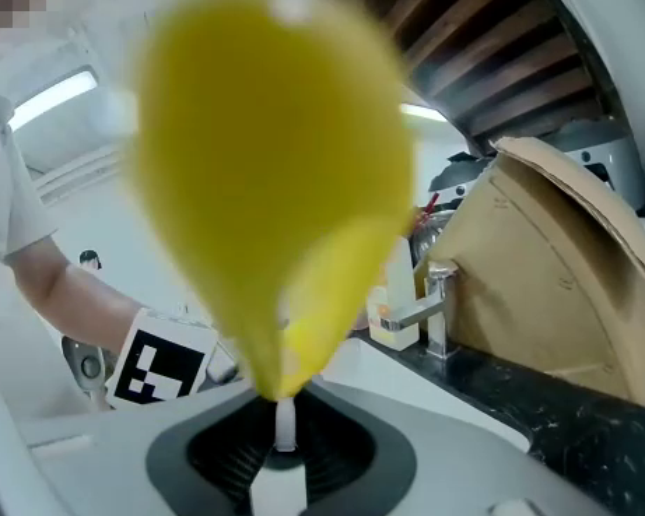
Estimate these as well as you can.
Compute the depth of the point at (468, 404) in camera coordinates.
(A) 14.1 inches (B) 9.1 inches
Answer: B
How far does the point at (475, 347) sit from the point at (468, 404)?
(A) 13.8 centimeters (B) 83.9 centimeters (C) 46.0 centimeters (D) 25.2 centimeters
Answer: A
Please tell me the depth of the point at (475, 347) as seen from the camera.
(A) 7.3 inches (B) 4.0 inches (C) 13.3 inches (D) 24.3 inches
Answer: C
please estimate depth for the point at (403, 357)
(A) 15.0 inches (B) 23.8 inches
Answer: A
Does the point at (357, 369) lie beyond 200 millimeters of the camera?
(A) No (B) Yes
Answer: B
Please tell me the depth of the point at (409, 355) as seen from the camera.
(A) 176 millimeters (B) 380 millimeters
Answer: B
